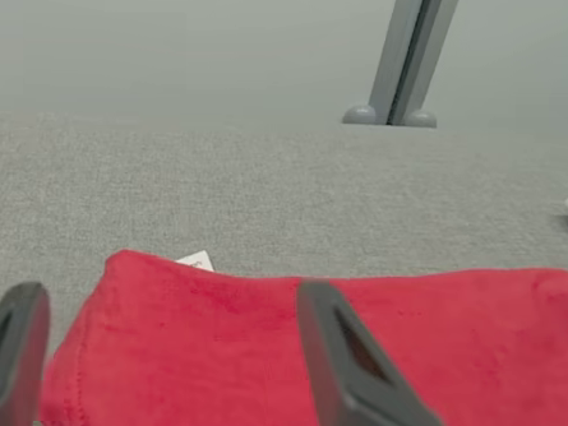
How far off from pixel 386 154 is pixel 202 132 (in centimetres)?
11.9

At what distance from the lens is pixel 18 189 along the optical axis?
0.32m

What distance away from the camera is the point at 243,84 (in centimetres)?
76.1

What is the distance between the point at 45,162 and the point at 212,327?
175 millimetres

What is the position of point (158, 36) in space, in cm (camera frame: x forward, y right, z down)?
(71.1, -14.3, -20.1)

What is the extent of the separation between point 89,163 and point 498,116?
2.009ft

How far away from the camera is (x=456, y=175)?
1.303 ft

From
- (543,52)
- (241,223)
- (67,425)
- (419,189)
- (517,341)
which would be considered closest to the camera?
(67,425)

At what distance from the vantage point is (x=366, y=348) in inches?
3.52

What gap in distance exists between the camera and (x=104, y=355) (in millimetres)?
210

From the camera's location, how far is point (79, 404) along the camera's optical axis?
0.19 meters

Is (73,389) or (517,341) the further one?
(517,341)

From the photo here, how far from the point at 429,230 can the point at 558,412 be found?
4.65 inches

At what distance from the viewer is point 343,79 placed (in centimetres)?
77.8

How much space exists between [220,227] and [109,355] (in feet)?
0.37

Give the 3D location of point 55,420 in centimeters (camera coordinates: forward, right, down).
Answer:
(19.1, -7.4, 6.8)

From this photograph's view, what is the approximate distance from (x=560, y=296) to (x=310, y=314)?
8.56 inches

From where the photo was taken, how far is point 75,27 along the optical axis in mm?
691

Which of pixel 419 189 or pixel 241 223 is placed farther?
pixel 419 189

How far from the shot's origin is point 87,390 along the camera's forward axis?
0.20m

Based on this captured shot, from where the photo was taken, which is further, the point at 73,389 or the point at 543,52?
the point at 543,52

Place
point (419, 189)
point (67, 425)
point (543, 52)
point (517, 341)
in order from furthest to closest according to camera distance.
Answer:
1. point (543, 52)
2. point (419, 189)
3. point (517, 341)
4. point (67, 425)

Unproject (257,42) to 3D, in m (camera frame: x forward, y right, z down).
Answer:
(0.735, -0.033, -0.195)
